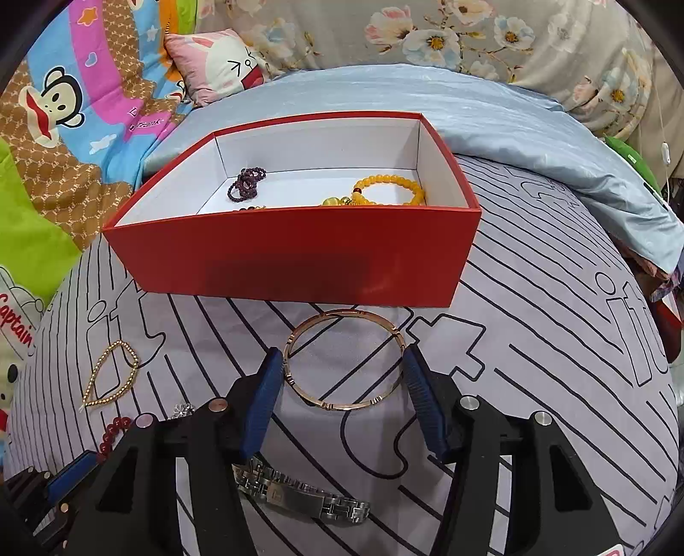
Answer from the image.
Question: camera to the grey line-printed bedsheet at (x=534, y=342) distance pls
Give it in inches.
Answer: roughly 4.8in

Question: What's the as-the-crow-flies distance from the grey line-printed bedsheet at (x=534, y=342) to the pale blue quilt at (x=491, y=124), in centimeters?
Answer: roughly 35.5cm

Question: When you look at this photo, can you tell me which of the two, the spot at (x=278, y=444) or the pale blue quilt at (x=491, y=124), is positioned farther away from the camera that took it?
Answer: the pale blue quilt at (x=491, y=124)

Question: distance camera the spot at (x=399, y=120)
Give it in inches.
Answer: roughly 8.4in

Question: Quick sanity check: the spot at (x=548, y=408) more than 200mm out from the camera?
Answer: no

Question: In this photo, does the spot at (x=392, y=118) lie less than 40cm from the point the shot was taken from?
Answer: yes

